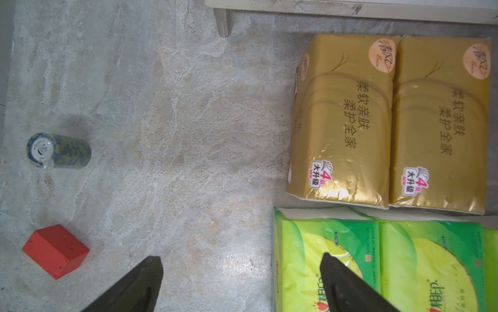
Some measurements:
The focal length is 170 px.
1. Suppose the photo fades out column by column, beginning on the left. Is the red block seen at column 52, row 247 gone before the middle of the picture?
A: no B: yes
B
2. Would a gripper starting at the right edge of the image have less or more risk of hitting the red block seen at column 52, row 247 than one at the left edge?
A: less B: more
A
